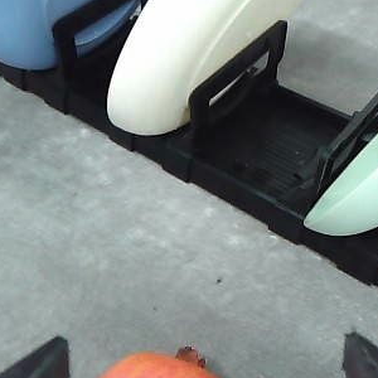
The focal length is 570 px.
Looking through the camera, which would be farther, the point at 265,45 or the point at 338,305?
the point at 265,45

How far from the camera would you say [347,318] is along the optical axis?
0.331m

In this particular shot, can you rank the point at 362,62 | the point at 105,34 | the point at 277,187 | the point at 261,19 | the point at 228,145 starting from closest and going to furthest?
the point at 261,19
the point at 277,187
the point at 228,145
the point at 105,34
the point at 362,62

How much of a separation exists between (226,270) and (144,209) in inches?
2.97

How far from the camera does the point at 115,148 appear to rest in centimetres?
43.8

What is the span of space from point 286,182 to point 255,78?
0.296 ft

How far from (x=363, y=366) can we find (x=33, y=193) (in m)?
0.334

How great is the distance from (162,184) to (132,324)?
0.374 ft

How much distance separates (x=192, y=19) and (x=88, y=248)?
0.526 feet

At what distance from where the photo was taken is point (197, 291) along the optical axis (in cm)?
34.8

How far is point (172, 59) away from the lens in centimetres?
31.5

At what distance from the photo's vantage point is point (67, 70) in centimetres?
44.1

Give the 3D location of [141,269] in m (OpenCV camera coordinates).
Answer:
(-0.030, 0.051, 0.360)

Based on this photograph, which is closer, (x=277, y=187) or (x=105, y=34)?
(x=277, y=187)

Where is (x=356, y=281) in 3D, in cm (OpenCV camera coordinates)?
(10.4, 5.8, 34.9)

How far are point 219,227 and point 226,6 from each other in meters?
0.144

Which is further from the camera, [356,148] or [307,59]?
[307,59]

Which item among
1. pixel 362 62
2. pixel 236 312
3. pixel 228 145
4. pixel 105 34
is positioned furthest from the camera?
pixel 362 62

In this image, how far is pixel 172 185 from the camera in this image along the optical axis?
0.409 m

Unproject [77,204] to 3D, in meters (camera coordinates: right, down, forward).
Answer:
(-0.078, 0.011, 0.399)

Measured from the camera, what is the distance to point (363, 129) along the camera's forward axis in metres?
0.357

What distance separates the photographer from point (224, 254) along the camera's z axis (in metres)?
0.367

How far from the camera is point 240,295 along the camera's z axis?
344mm
